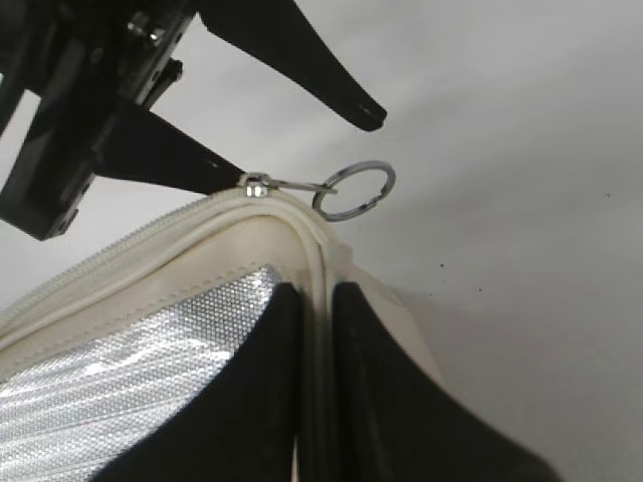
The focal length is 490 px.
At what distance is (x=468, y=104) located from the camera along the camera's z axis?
0.750 feet

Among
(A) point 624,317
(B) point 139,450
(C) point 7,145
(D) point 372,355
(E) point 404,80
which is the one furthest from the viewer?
(C) point 7,145

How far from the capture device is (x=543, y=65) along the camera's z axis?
8.76 inches

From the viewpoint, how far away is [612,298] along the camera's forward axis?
0.606 ft

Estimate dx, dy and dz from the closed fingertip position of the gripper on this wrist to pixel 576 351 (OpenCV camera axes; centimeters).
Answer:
(9.4, 2.2, 6.2)

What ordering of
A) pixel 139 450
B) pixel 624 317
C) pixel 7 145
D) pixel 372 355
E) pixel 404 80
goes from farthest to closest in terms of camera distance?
pixel 7 145 > pixel 404 80 > pixel 624 317 > pixel 372 355 > pixel 139 450

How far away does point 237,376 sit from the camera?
80 mm

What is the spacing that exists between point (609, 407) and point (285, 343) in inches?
5.62

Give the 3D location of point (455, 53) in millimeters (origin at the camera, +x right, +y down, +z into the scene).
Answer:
(64, -82, 239)

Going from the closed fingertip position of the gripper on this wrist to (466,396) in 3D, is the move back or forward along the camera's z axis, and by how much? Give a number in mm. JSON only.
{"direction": "forward", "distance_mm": 70}

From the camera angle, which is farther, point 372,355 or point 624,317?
point 624,317

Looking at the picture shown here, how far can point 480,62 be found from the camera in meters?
0.23

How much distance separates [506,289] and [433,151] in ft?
0.23

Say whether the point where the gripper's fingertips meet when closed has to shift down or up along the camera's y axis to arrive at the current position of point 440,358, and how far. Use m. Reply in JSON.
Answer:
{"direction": "down", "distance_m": 0.029}

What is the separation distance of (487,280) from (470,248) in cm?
1.5

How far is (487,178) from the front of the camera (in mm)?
215

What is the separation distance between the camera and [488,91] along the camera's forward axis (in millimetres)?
227

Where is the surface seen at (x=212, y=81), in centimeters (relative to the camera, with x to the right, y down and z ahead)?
(-6.5, -8.2, 28.8)

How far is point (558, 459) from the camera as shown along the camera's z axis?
0.574 ft

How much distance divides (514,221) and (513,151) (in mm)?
32

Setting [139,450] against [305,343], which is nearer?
[139,450]

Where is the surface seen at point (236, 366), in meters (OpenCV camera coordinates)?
(-0.015, 0.024, 0.083)

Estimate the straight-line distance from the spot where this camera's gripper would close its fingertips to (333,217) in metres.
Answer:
0.12

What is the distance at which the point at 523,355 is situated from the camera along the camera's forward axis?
0.619ft

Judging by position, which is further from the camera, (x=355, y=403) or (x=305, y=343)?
(x=305, y=343)

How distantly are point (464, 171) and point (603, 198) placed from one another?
0.06 m

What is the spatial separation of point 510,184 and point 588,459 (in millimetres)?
106
